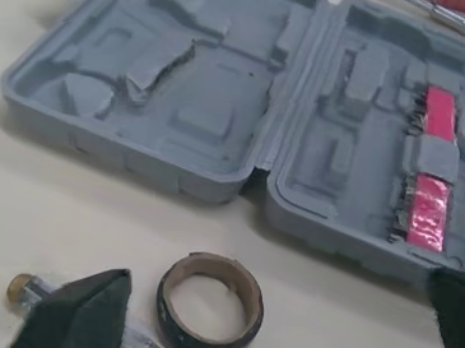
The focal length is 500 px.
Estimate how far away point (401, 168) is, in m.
0.260
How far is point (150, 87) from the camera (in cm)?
24.5
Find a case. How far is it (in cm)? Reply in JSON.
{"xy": [201, 68], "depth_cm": 27.1}
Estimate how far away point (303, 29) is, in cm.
30.1
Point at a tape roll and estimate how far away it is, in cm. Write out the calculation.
Pixel: (196, 347)
Endpoints: (157, 306), (263, 306)
Apparent span = 263 - 157 = 106 px
True span ≈ 4.0 cm
Distance from the camera = focal length * true span / apparent span = 500 * 4.0 / 106 = 18.9 cm
